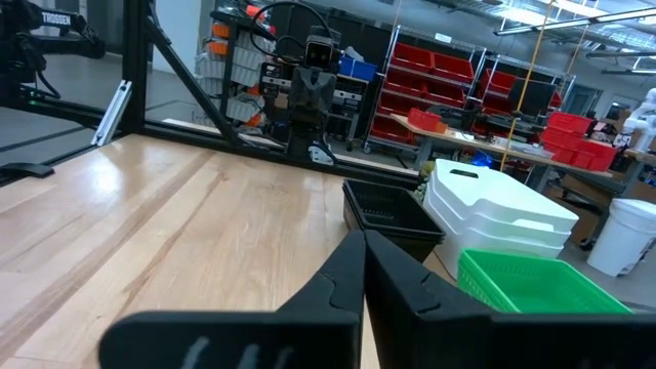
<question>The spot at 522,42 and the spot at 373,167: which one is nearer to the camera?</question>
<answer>spot at 373,167</answer>
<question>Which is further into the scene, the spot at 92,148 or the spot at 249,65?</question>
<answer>spot at 249,65</answer>
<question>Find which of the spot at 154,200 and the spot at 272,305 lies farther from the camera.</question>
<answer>spot at 154,200</answer>
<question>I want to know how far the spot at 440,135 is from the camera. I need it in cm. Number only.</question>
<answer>239.4</answer>
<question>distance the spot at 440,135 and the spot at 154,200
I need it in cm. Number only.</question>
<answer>223.6</answer>
